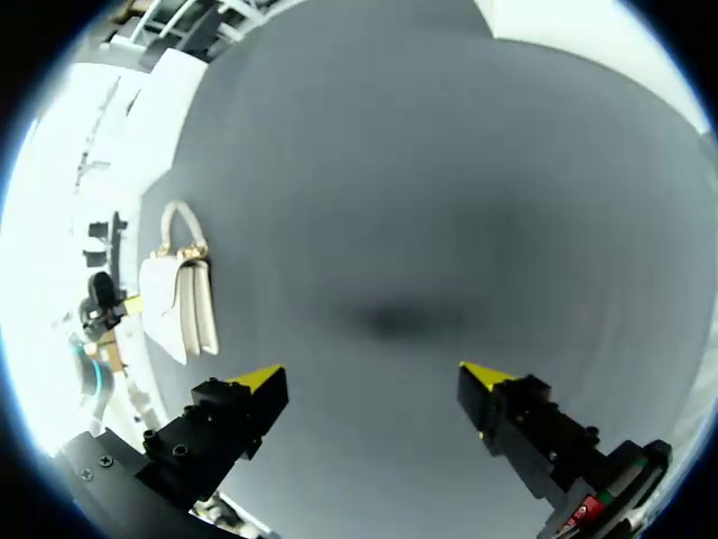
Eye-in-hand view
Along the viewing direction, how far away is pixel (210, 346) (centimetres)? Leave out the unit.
26.1
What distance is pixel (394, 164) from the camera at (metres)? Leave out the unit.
0.165
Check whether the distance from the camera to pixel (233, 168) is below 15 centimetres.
No
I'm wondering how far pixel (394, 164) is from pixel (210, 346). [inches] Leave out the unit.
12.2
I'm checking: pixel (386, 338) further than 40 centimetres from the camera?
No
